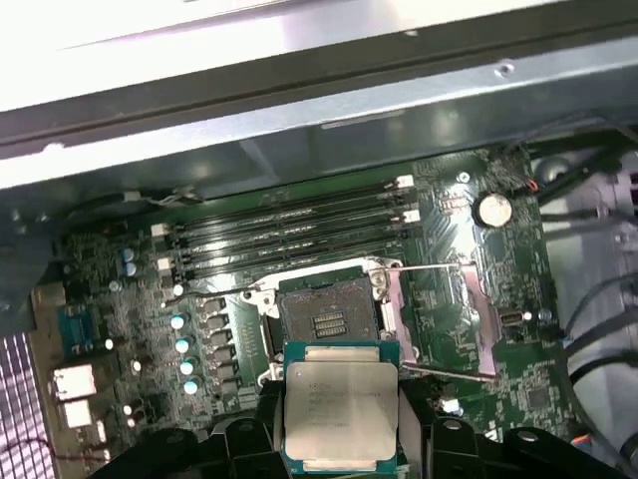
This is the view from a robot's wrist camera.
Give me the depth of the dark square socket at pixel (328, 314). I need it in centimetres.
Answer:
24.9 cm
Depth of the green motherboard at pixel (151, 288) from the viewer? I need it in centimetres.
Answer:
25.4 cm
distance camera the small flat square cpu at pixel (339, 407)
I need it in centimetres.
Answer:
15.3 cm
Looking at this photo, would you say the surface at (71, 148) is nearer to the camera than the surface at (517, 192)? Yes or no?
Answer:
yes
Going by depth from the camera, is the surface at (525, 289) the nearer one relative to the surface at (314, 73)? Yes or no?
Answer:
no
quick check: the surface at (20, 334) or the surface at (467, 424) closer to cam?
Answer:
the surface at (467, 424)
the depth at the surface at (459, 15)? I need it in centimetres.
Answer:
26.9 cm
